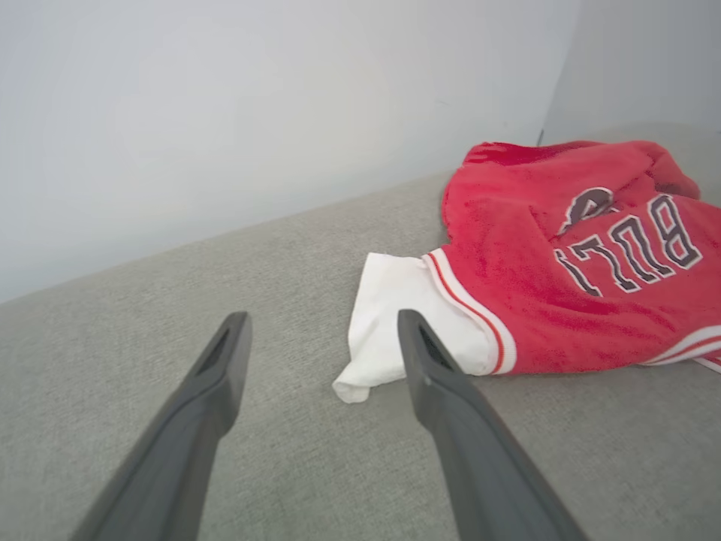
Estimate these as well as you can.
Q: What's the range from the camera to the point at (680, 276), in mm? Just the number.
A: 296
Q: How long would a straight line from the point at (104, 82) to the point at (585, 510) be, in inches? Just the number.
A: 20.9
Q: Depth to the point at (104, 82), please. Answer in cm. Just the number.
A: 36.0
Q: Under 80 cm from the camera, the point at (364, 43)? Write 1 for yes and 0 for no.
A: 1
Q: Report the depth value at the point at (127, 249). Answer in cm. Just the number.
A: 47.7
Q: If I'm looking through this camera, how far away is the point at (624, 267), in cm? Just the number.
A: 30.4
